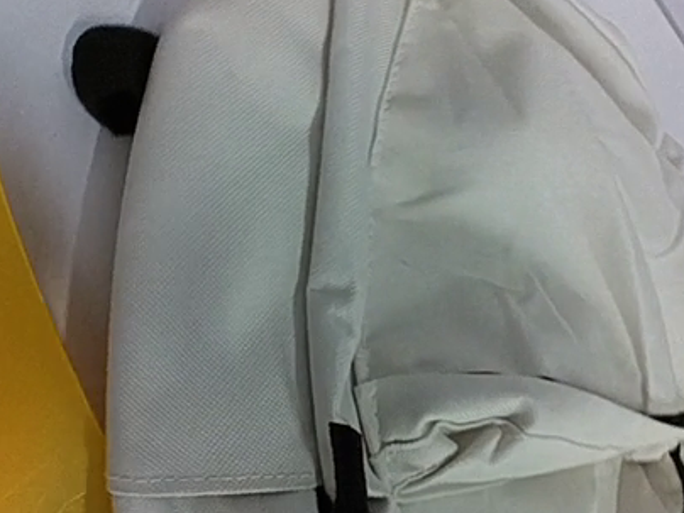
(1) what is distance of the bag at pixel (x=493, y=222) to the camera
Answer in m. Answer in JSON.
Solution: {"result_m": 0.204}
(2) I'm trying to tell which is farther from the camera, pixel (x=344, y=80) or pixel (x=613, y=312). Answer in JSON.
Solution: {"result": "pixel (x=613, y=312)"}
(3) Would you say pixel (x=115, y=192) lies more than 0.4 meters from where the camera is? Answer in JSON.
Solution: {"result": false}
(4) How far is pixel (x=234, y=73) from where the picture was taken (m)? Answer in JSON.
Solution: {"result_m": 0.147}
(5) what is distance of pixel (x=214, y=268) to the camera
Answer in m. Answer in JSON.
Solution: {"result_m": 0.142}
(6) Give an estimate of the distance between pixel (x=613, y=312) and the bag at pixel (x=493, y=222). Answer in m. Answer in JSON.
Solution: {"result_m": 0.077}
